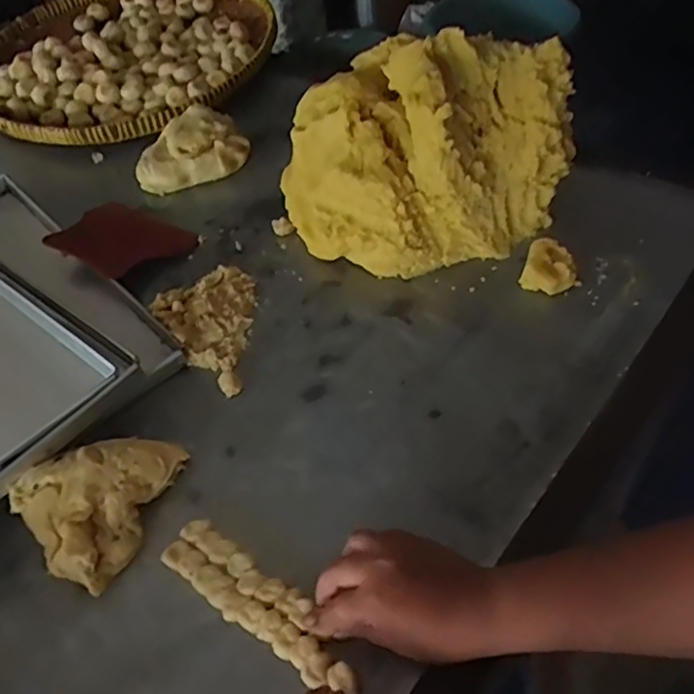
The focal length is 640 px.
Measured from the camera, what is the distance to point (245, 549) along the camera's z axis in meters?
0.550

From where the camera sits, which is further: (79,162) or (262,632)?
(79,162)

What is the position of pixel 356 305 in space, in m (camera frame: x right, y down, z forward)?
(0.011, -0.047, 0.730)

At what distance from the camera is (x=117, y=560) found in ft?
1.819

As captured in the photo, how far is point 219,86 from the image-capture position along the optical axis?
3.390 ft

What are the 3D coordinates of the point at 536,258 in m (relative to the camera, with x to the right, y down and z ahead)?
(0.208, -0.097, 0.704)

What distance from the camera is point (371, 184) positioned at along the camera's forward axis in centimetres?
72.6

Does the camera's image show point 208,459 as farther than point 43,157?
No

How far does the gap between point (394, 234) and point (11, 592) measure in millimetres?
514

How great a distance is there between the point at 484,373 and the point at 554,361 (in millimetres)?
71

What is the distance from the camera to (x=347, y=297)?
0.740 m

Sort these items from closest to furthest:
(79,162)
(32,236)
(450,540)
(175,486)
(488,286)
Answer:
(450,540) → (175,486) → (488,286) → (32,236) → (79,162)

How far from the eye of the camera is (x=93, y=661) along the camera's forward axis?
20.07 inches

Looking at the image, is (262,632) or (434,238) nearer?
(262,632)

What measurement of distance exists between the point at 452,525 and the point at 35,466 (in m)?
0.381

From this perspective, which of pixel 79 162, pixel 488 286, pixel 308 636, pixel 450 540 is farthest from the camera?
pixel 79 162

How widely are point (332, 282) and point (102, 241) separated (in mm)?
302

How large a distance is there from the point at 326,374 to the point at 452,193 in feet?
0.820

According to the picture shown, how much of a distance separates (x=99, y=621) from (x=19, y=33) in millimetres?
1183

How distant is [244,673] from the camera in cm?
49.2

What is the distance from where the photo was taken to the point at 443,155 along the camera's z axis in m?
0.700

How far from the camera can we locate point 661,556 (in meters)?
0.422

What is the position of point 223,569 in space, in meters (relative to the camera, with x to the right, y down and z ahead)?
(-0.103, 0.187, 0.539)
